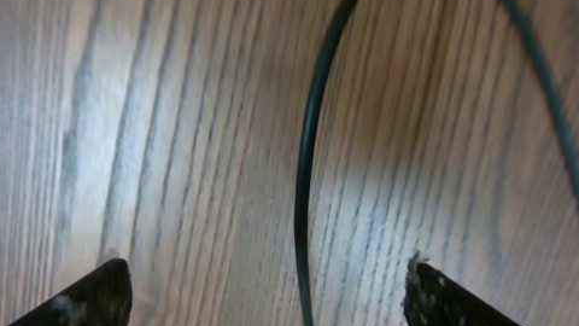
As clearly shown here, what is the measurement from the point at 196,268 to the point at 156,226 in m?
0.03

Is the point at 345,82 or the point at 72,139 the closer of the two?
the point at 345,82

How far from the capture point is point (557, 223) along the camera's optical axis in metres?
0.17

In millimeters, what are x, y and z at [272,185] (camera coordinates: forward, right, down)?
(182, -8, 10)

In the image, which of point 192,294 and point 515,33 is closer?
point 515,33

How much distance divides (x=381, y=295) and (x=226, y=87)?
0.393 ft

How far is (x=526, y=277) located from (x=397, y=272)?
0.06 meters

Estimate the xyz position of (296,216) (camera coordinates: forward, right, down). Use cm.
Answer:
(18.4, 0.3, 2.5)

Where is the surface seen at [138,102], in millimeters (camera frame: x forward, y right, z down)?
(180, -71, -29)

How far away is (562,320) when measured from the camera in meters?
0.18

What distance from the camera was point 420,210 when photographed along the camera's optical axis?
0.580 ft

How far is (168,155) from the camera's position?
0.18 metres

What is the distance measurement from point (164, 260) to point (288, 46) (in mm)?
121

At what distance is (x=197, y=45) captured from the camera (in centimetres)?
17.1

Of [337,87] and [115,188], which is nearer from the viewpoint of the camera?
[337,87]

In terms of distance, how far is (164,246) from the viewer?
0.641ft

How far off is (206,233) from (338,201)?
0.07 meters

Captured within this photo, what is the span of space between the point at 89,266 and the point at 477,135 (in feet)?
0.65

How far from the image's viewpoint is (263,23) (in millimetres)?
166

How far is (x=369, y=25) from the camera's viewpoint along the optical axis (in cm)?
16.1

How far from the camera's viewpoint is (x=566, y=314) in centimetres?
18.0
